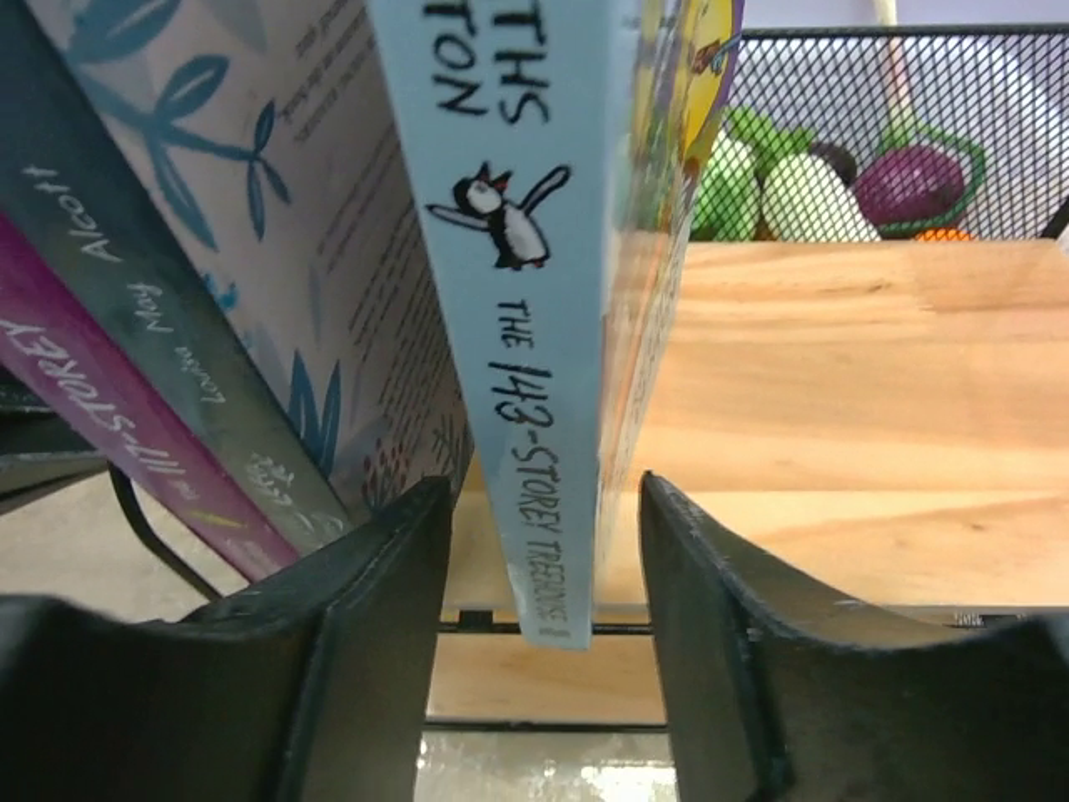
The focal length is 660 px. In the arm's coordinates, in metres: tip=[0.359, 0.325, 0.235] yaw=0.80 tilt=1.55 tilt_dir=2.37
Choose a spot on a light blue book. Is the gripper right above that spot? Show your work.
Light blue book: pixel (535, 336)
Where the gripper would land: (571, 717)
Offset right in the picture: about 0.005 m (measured in the arm's xy plane; from this camera angle, the point appears left of the landing spot)
Offset up in the picture: about -0.025 m (measured in the arm's xy plane; from this camera angle, the point appears above the landing spot)
Picture right, in the arm's axes = (cos(yaw), sin(yaw)) = (cos(0.80), sin(0.80)) = (0.697, 0.717)
Picture up, in the arm's axes = (-sin(yaw), cos(yaw)) = (-0.717, 0.697)
Move = offset right * picture right + offset up * picture up = 0.005 * (0.697, 0.717) + (-0.025) * (-0.717, 0.697) = (0.021, -0.014) m
Goal = tip + move = (0.359, 0.325) + (0.021, -0.014) = (0.380, 0.311) m
Length of the move = sqrt(0.021^2 + (-0.014)^2) = 0.025 m
Lined up (within 0.02 m)? 0.025 >= 0.02, so no
